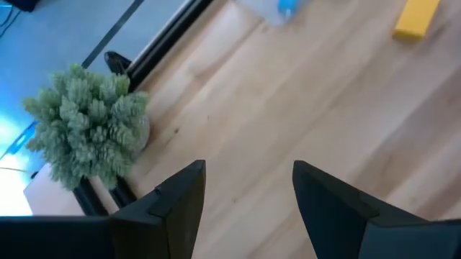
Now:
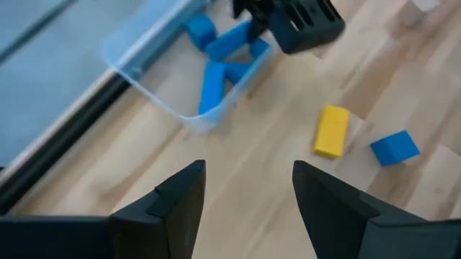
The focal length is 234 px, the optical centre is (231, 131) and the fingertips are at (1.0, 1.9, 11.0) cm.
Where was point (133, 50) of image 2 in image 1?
out of view
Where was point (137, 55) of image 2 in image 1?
out of view
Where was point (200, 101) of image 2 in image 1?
out of view
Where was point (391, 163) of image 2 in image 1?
out of view
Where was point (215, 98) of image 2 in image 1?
out of view
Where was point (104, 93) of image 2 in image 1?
out of view
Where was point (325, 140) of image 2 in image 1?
[409, 19]
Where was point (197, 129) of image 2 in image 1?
[274, 21]
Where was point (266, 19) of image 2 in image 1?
out of view
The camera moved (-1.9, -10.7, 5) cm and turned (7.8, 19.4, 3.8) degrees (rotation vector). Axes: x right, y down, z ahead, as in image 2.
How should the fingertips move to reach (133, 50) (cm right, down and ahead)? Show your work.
Same point in image 1: out of view, so can't triangulate
Depth by eye ≈ 27.7 cm
Right of the camera ≈ -11.7 cm
Down from the camera ≈ -9.8 cm
From the fingertips = (right, down, depth) - fingertips = (-11.7, -9.8, 27.7) - (1.0, 1.9, 11.0) = (-12.7, -11.7, 16.7) cm
Between the fingers? no
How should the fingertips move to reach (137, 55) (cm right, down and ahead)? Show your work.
Same point in image 1: out of view, so can't triangulate
Depth by eye ≈ 28.9 cm
Right of the camera = (x - centre x) * depth / focal length = (137 - 231) * 28.9 / 234 = -11.6 cm
Down from the camera = (y - centre y) * depth / focal length = (55 - 131) * 28.9 / 234 = -9.4 cm
From the fingertips = (right, down, depth) - fingertips = (-11.6, -9.4, 28.9) - (1.0, 1.9, 11.0) = (-12.6, -11.3, 17.9) cm
Between the fingers? no
